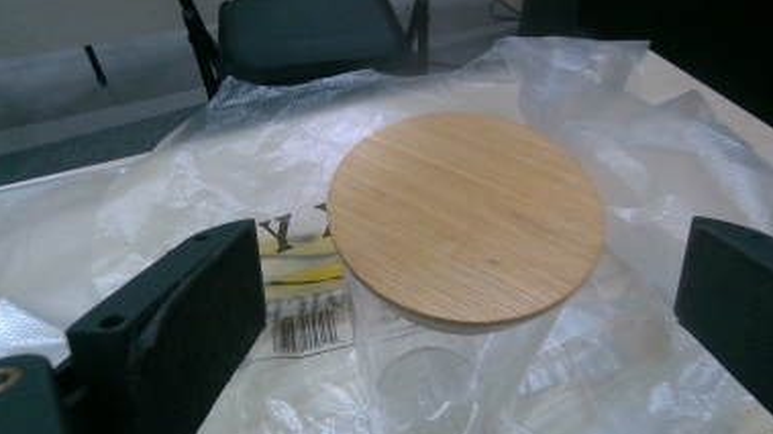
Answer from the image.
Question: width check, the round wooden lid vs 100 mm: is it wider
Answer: no

